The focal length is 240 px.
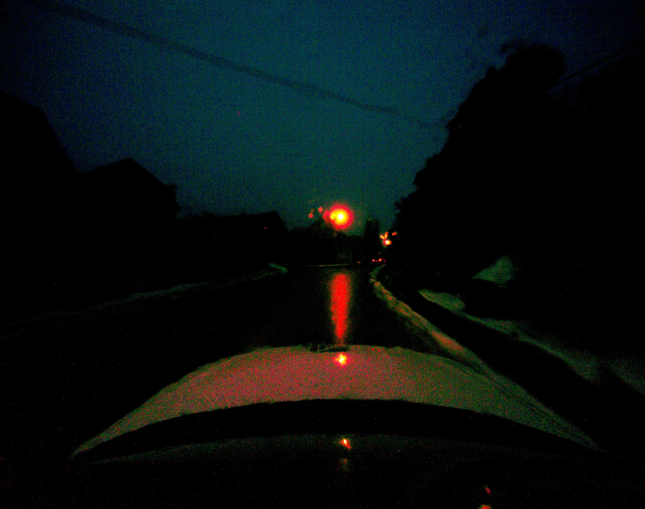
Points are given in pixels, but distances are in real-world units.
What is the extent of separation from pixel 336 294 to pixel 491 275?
5.40 m

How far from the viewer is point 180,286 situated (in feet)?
35.0

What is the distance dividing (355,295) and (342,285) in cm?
317

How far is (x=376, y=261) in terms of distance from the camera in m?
47.0

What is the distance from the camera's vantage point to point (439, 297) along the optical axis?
8.22 meters

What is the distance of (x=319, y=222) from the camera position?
52.8m

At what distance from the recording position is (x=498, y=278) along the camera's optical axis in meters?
5.64

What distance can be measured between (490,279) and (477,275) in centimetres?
63

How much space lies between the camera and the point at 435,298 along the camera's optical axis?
825 centimetres

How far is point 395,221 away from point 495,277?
687 cm

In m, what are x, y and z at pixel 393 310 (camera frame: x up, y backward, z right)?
(-1.55, -6.60, 1.81)

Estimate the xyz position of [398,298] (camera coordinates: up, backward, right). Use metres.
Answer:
(-1.51, -8.11, 2.41)

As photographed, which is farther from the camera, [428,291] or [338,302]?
[428,291]

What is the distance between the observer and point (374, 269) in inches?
1050

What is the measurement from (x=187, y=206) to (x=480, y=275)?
13404 millimetres

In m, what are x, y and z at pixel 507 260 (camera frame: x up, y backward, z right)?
(-0.14, -4.66, 3.49)

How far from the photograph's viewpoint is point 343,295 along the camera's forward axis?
9386mm

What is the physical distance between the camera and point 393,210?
36.2ft

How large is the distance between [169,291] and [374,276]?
12.1m
